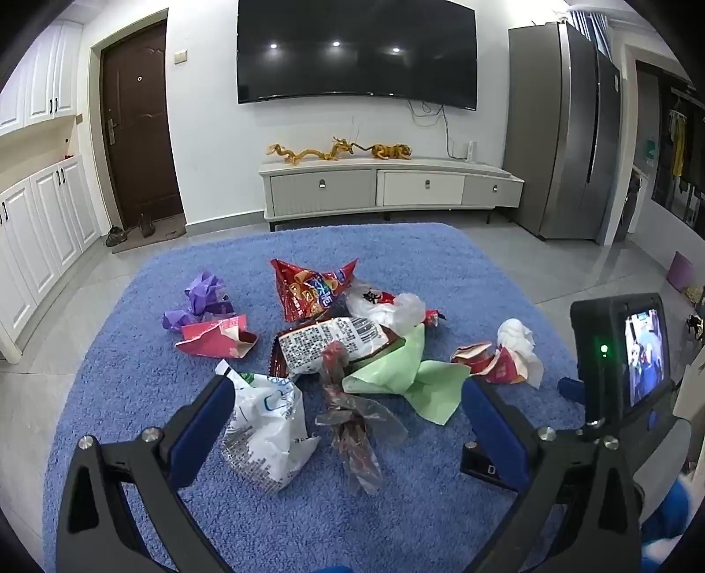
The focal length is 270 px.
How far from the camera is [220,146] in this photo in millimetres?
1342

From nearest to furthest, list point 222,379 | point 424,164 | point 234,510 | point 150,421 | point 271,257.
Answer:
point 222,379 → point 234,510 → point 150,421 → point 271,257 → point 424,164

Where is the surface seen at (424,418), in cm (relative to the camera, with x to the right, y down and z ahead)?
(5.8, 9.4, 19.0)

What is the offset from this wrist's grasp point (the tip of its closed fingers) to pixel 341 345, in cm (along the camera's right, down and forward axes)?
(-0.5, -0.2, 5.3)

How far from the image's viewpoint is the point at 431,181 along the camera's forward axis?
4.915 feet

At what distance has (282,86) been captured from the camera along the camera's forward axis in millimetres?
1161

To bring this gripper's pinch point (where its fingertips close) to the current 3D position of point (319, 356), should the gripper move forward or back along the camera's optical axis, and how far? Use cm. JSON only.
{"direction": "forward", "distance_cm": 7.0}

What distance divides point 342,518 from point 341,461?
0.044 m

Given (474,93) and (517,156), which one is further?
(517,156)

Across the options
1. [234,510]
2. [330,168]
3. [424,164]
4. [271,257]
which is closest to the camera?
[234,510]

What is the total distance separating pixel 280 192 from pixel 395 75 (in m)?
1.045

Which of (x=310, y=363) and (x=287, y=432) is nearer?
(x=287, y=432)

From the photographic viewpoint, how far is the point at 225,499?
0.135 metres

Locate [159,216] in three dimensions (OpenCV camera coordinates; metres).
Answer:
(-1.745, -0.741, 1.971)

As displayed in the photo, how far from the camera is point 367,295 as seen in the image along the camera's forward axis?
0.289m

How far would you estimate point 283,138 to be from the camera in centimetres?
141.1

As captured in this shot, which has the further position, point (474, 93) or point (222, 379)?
point (474, 93)

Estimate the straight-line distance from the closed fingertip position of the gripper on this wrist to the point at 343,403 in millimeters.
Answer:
60

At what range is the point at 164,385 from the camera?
0.682ft

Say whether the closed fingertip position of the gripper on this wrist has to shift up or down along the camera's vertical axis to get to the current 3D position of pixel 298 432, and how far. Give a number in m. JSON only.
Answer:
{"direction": "down", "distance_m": 0.055}

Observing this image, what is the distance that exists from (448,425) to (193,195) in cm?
187.0

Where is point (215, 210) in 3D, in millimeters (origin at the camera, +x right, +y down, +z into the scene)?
(-888, -580, 1585)

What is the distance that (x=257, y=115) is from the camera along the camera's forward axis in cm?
128.1

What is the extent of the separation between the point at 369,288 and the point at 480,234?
5.263ft

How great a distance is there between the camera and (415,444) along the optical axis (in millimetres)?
173

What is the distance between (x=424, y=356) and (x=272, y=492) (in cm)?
17.3

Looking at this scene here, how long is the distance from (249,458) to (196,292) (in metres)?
0.165
